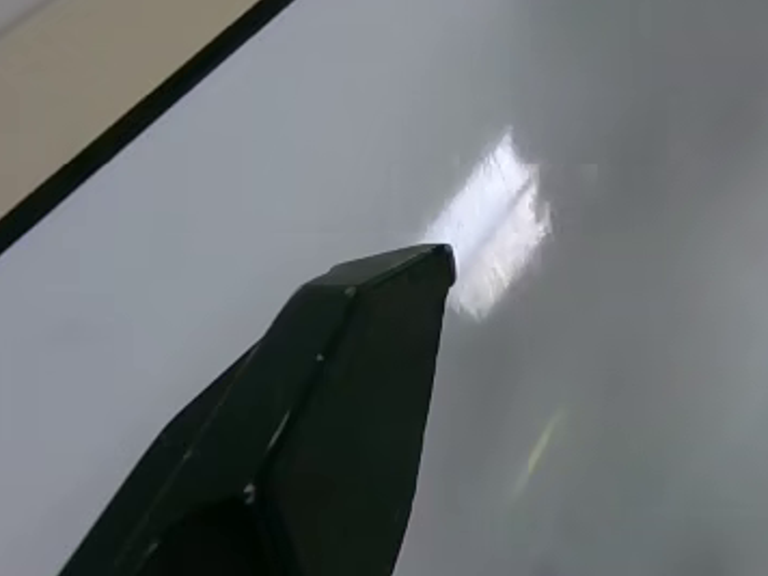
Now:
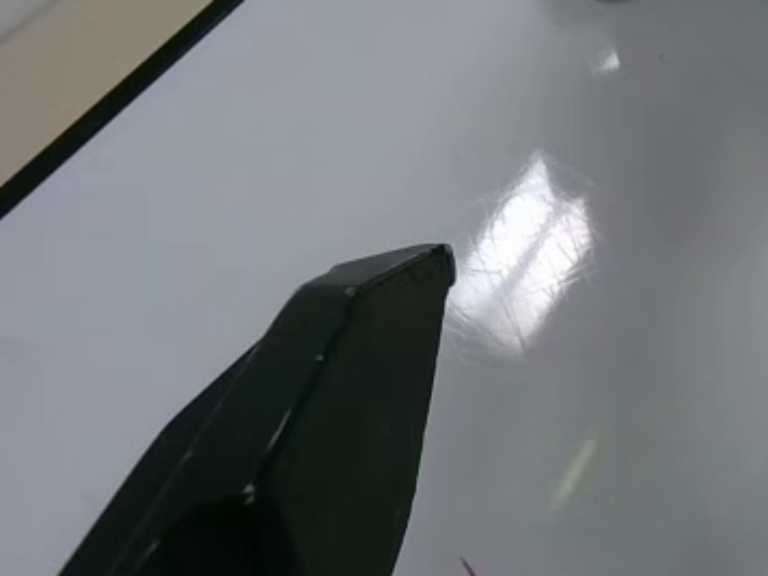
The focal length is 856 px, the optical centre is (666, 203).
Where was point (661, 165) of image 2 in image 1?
[736, 171]
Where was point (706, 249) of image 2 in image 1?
out of view
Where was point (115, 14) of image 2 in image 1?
out of view
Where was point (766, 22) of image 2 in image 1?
out of view
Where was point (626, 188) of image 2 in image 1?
[701, 195]
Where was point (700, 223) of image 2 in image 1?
out of view
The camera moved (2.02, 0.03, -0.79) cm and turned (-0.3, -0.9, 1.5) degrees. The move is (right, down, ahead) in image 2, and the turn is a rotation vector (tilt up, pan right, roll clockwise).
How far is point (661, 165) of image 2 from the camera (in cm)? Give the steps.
In image 1: (736, 171)
Lens distortion: small
Without the rotation = (736, 171) rotated by (0.3, 0.9, -1.5) degrees = (749, 164)
Disparity in x = 749 - 661 = 88 px
Pixels from centre = 749 - 666 = 83 px
Depth = (focal length * move right - pixels from centre * move ahead) / disparity = (856 * 2.02 - 83 * (-0.79)) / 88 = (1729.12 - (-65.57)) / 88 = 1794.69 / 88 = 20.4 cm
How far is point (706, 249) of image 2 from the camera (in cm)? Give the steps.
In image 1: out of view, so can't triangulate
Estimated depth: about 20.1 cm
